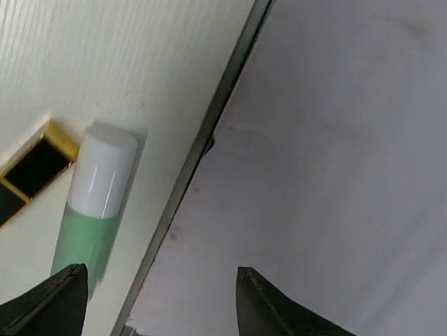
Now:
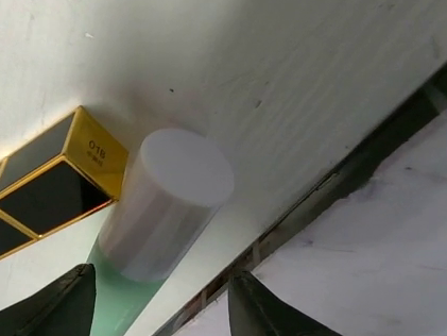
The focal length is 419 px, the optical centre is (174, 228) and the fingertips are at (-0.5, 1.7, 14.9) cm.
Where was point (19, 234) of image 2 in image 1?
[18, 200]
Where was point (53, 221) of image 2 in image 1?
[38, 184]
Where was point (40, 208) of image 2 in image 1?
[31, 175]
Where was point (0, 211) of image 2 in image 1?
[7, 181]
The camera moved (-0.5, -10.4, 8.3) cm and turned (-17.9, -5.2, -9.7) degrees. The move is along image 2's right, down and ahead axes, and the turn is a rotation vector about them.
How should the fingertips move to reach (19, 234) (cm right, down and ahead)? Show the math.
In image 1: (18, 200)
Lens distortion: small
Without the rotation = (18, 200) rotated by (17.9, 5.2, 9.7) degrees = (68, 40)
Disparity in y = 40 - 234 = -194 px
Pixels from centre = 40 - 228 = -188 px
Depth = (focal length * move down - pixels from centre * move ahead) / disparity = (419 * (-10.4) - (-188) * 8.3) / (-194) = (-4357.6 - (-1560.4)) / (-194) = -2797.2 / (-194) = 14.4 cm
Right of the camera = (x - centre x) * depth / focal length = (19 - 174) * 14.4 / 419 = -5.3 cm
Down from the camera = (y - centre y) * depth / focal length = (234 - 228) * 14.4 / 419 = 0.2 cm
Offset = (right, down, depth) - fingertips = (-5.3, 0.2, 14.4) - (-0.5, 1.7, 14.9) = (-4.8, -1.5, -0.5) cm
Between the fingers? maybe
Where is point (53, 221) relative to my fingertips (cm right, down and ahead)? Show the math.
In image 1: (38, 184)
Lens distortion: small
Without the rotation = (38, 184) rotated by (17.9, 5.2, 9.7) degrees = (90, 24)
Disparity in y = 24 - 221 = -197 px
Pixels from centre = 24 - 228 = -204 px
Depth = (focal length * move down - pixels from centre * move ahead) / disparity = (419 * (-10.4) - (-204) * 8.3) / (-197) = (-4357.6 - (-1693.2)) / (-197) = -2664.4 / (-197) = 13.5 cm
Right of the camera = (x - centre x) * depth / focal length = (53 - 174) * 13.5 / 419 = -3.9 cm
Down from the camera = (y - centre y) * depth / focal length = (221 - 228) * 13.5 / 419 = -0.2 cm
Offset = (right, down, depth) - fingertips = (-3.9, -0.2, 13.5) - (-0.5, 1.7, 14.9) = (-3.4, -1.9, -1.4) cm
Between the fingers? no
